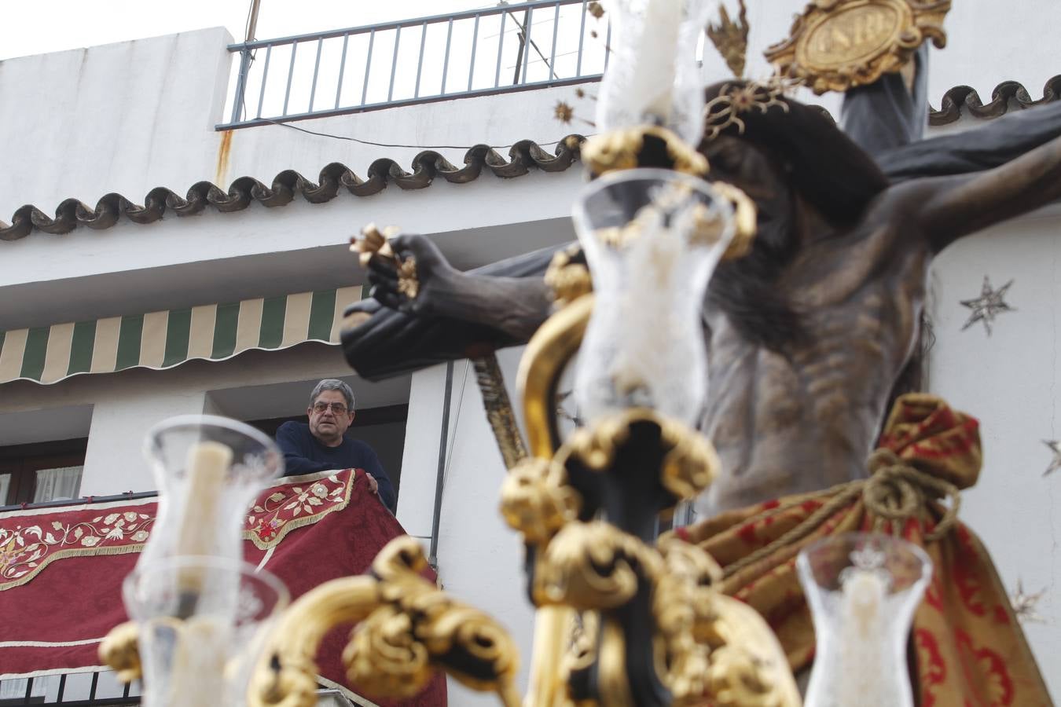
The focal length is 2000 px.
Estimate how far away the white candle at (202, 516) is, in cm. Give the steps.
Opposite edges: (214, 442), (184, 591)
Real span ~ 20.8 cm
Apparent span = sqrt((214 - 184)**2 + (591 - 442)**2) = 152 px
Distance = focal length * real span / apparent span = 2000 * 20.8 / 152 = 273.7 cm
